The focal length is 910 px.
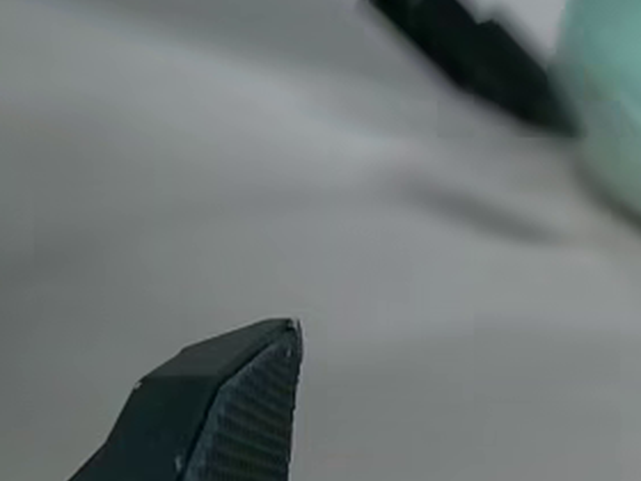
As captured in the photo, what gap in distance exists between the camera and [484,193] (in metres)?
0.318

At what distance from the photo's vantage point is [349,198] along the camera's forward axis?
0.305 meters

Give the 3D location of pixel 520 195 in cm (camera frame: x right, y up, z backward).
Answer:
(7.3, 1.6, -32.0)

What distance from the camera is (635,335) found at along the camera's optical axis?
285mm

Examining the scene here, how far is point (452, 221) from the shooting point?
30.6cm

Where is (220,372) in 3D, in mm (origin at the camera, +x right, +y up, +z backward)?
(-9, -12, -83)

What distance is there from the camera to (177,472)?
2.73 inches

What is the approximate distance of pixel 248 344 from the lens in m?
0.092

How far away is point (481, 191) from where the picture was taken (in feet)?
1.045

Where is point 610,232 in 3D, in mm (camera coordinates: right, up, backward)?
(105, 3, -316)

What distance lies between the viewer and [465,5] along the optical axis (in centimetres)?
27.4

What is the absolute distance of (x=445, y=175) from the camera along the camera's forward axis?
0.320m
